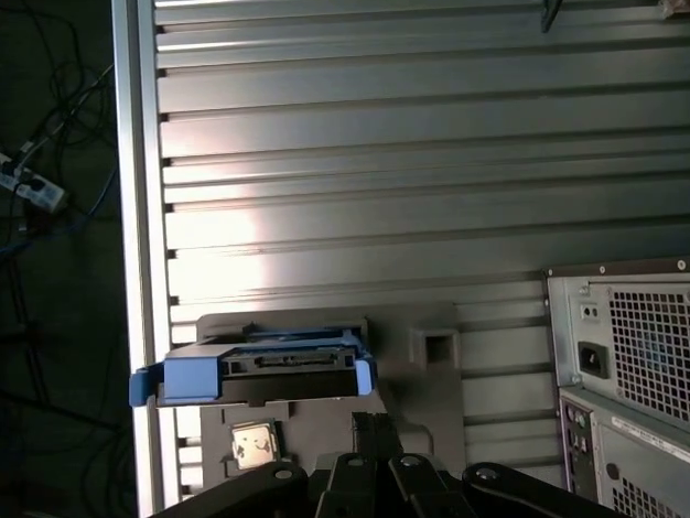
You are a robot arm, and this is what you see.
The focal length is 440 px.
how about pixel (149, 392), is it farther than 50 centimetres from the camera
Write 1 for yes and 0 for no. 0
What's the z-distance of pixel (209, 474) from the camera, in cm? 35 centimetres.
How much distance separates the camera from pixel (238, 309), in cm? Somewhere near 37 centimetres.
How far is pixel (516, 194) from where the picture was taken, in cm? It's roughly 38 centimetres from the lens.
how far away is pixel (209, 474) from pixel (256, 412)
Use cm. Straight line: 7 centimetres.
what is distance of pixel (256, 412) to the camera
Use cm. Approximately 35 centimetres.
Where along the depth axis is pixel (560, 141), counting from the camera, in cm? I'd estimate 38 centimetres.
